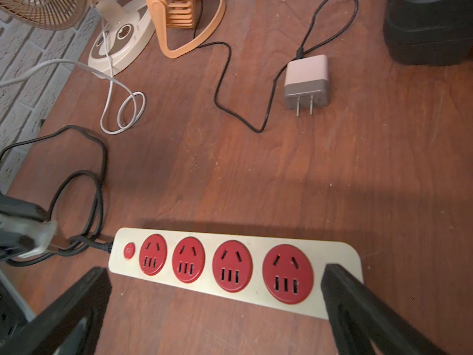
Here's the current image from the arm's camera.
Operator: To make the power strip bump the flat white plug by a sideways shove, should the shove go rightward or leftward, as the camera sees it?
Robot: leftward
Operator: To look directly at the pink-and-grey adapter, should a person facing the camera head-on turn right or left?
Robot: left
Operator: Sweeping the gripper from the image's right edge toward its left edge, which object does it meet first, the red button @ [129, 251] or the flat white plug?
Robot: the red button
Operator: Swinging the camera to the left, is the pink-and-grey adapter lost from view earlier or later than the middle of the current shot?
Robot: earlier
Operator: Turn the picture a quarter turn clockwise: would the power strip be below or above the red button @ [129, 251]?
Robot: below
Operator: Reading the picture downward from its upper edge, which comes last, the red button @ [129, 251] or the pink-and-grey adapter?
Robot: the red button
